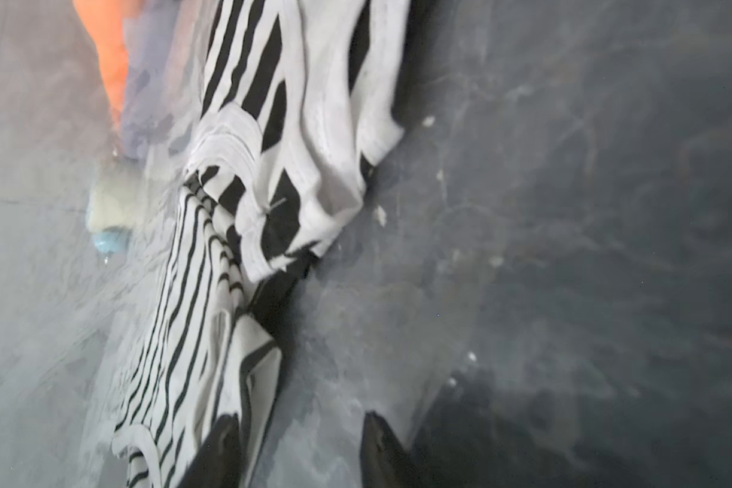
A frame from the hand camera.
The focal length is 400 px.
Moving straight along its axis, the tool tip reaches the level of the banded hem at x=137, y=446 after 10.2 centimetres.
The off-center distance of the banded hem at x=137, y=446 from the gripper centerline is 11.1 centimetres to the left.
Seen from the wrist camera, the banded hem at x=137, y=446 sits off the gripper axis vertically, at 15.8 centimetres down.
